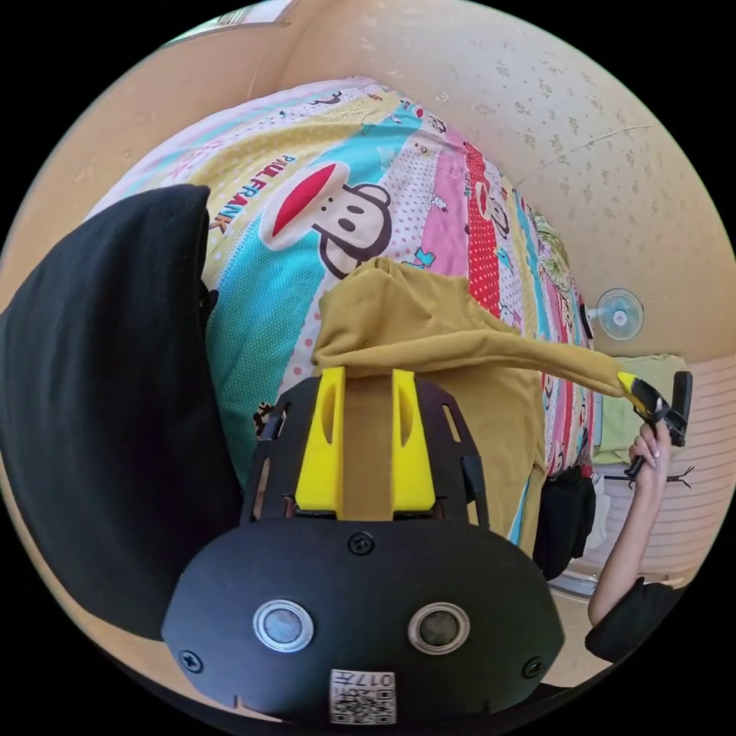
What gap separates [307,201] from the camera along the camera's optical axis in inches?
7.81

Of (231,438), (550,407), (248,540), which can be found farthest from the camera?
(550,407)

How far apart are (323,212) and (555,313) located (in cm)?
82.5

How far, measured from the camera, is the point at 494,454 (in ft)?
0.96

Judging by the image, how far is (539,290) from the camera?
0.53 m

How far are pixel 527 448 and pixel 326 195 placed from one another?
1.709 ft

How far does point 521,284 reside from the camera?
0.44m

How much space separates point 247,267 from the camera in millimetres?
171

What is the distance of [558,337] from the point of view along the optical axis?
57.5 centimetres

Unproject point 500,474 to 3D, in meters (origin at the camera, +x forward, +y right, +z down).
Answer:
(0.298, 0.209, 0.160)

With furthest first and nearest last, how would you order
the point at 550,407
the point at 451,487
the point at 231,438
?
the point at 550,407 → the point at 231,438 → the point at 451,487

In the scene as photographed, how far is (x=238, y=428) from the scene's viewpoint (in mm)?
162

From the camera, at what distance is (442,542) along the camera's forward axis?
0.05 metres

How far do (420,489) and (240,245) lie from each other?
24.4 centimetres

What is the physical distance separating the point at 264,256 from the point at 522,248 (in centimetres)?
71.4

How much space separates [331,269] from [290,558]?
0.776ft

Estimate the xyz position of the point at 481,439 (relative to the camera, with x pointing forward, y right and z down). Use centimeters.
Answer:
(29.0, 16.1, 9.4)

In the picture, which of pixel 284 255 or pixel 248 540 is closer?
pixel 248 540

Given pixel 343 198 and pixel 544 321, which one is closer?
pixel 343 198

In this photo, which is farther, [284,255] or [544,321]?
[544,321]

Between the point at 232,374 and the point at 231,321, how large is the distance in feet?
0.15

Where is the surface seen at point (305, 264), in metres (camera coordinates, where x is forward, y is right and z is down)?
(0.199, -0.069, -0.115)

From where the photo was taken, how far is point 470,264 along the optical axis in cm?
33.9
